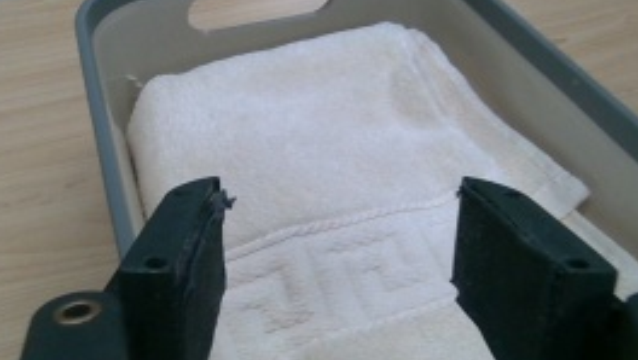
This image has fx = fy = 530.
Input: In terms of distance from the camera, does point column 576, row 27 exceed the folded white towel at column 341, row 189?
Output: Yes
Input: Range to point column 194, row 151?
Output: 8.9 inches
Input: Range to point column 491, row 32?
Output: 10.4 inches
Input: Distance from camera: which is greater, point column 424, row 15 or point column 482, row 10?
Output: Point column 424, row 15
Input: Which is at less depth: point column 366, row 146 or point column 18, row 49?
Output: Point column 366, row 146
